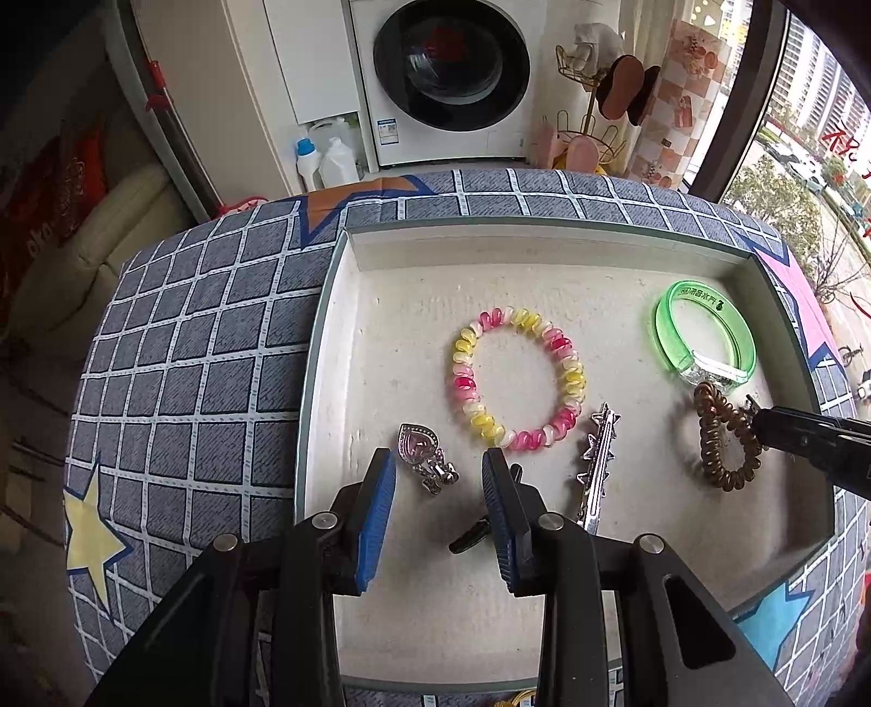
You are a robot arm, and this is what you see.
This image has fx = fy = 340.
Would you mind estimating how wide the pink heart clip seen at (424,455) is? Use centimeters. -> 1.6 centimeters
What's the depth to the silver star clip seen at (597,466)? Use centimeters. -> 13.2 centimeters
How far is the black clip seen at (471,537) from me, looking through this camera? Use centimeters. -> 11.8 centimeters
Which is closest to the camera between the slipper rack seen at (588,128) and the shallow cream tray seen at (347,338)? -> the shallow cream tray
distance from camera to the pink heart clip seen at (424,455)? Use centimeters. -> 14.1 centimeters
